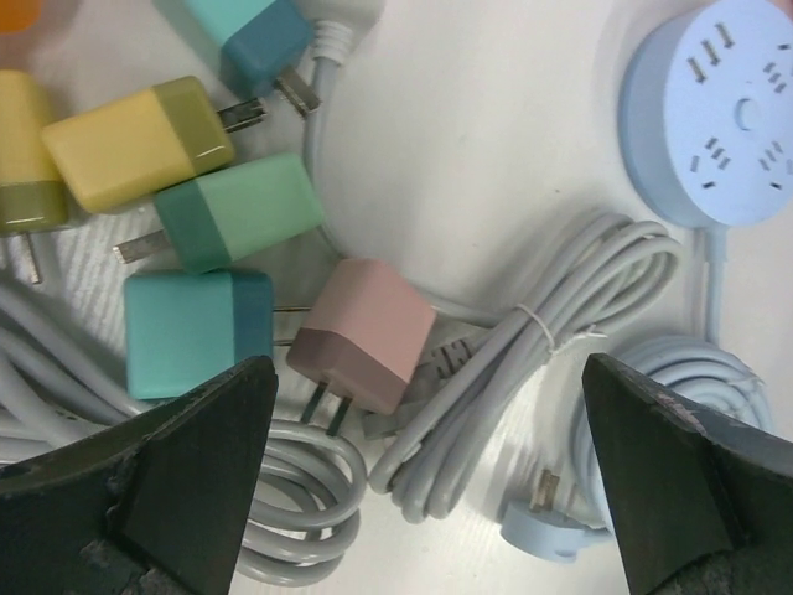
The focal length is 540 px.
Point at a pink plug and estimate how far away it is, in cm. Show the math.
Pixel: (361, 335)
Opposite edges: (315, 302), (417, 360)
Apparent span = sqrt((417 - 315)^2 + (360 - 302)^2) = 117 px
Real span: about 4.3 cm
Distance from the camera = focal length * real span / apparent span = 540 * 4.3 / 117 = 19.8 cm
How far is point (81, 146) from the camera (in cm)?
14.5
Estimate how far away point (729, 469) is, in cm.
7.7
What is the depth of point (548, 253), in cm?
25.5
